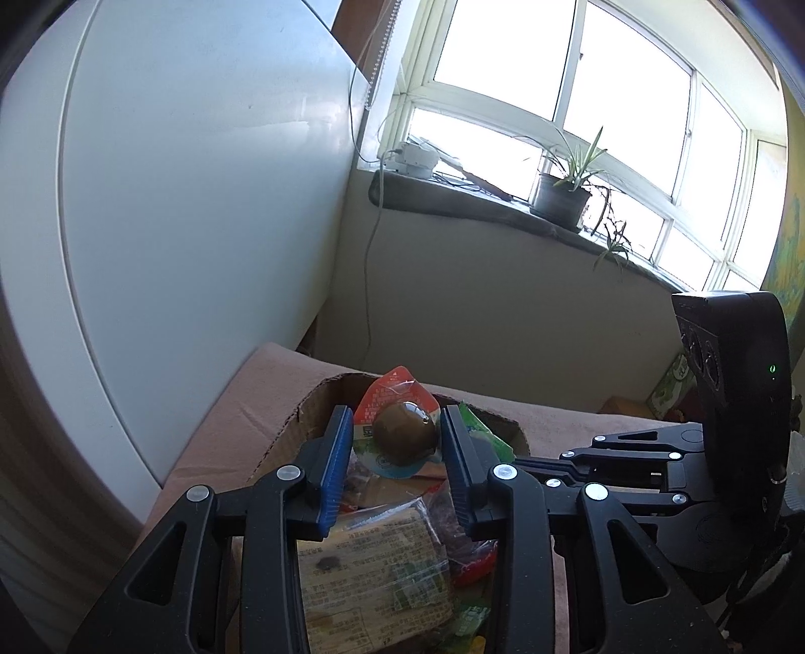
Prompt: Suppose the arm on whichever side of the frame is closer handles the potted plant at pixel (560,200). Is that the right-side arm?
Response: yes

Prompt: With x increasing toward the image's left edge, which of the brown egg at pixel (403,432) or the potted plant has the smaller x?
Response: the potted plant

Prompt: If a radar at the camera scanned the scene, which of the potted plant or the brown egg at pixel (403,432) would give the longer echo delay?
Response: the potted plant

